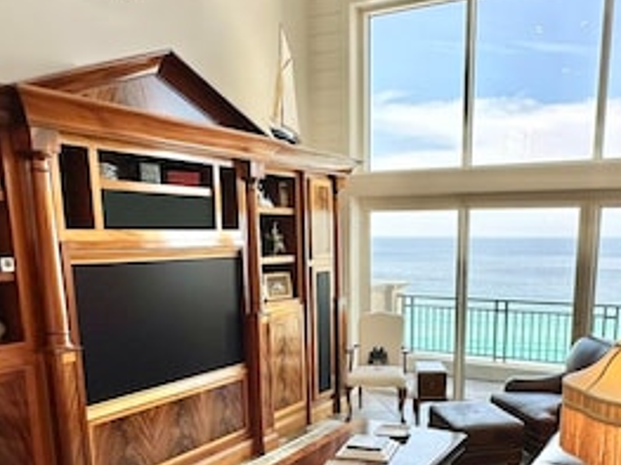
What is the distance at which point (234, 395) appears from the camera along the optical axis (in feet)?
13.4

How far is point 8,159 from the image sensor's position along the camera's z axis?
298 cm

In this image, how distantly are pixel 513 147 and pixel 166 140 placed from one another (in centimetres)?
289

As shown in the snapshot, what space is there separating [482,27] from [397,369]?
115 inches

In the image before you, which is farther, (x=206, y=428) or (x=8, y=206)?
(x=206, y=428)

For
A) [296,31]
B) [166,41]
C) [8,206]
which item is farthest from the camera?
[296,31]

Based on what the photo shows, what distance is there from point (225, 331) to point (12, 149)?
5.32 feet

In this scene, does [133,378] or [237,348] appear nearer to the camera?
[133,378]

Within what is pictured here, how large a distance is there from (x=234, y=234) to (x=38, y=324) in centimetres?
143

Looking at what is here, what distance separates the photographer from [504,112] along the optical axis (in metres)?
5.13

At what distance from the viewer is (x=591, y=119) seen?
4.72 m

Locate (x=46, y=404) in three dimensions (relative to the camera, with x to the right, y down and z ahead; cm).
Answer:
(-129, 88, 298)

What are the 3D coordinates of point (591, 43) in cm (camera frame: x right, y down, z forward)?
(219, -140, 480)

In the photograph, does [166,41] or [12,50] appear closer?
[12,50]

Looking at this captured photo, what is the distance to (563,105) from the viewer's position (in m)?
4.87

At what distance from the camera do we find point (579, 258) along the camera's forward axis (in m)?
4.72

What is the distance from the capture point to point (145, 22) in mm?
4493

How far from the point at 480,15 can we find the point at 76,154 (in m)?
3.56

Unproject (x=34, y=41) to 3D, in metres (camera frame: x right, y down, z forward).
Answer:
(-1.48, -0.98, 3.77)

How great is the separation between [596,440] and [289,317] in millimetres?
3532

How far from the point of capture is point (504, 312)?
566 cm

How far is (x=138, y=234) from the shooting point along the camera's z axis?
136 inches

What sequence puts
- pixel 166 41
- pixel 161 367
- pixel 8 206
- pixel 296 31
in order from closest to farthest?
pixel 8 206 → pixel 161 367 → pixel 166 41 → pixel 296 31
